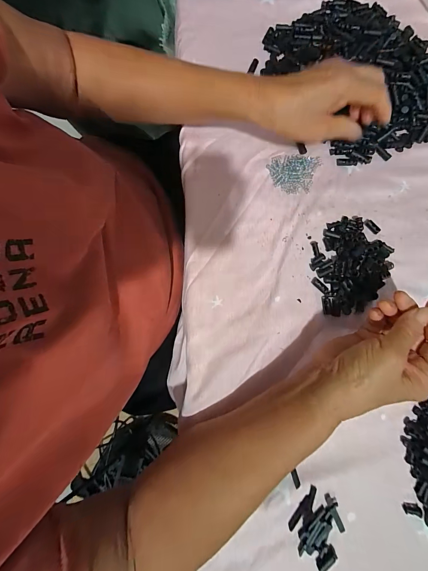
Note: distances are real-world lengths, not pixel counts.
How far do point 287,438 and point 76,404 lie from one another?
17.5cm

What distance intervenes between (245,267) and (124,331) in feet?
0.477

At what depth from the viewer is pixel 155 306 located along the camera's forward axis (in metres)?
0.332

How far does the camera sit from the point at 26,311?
205 millimetres

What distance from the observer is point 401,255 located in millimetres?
307

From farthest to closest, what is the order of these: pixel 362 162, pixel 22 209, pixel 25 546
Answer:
pixel 362 162 → pixel 25 546 → pixel 22 209

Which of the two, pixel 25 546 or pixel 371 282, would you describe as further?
pixel 371 282

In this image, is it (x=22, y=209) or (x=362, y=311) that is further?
(x=362, y=311)

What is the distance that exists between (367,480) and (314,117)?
37.8 cm

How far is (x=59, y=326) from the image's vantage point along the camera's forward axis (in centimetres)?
23.4

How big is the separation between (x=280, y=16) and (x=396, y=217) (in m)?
0.330

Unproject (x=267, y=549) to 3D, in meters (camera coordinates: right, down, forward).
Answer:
(0.059, 0.251, 0.316)

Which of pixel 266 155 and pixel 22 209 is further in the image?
pixel 266 155

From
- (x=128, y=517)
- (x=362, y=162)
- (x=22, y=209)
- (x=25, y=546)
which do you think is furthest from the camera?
(x=362, y=162)

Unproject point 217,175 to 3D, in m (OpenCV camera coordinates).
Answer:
(0.008, -0.144, 0.330)

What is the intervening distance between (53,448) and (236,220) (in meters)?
0.258

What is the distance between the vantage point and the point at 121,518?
0.281 metres

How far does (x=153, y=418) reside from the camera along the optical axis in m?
0.575

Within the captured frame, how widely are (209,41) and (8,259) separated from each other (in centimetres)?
39.4

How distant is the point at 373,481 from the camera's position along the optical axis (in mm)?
310

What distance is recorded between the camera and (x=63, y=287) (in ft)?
0.776

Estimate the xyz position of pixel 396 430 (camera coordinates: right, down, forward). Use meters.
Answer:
(0.201, 0.150, 0.306)

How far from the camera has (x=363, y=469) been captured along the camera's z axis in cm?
31.2
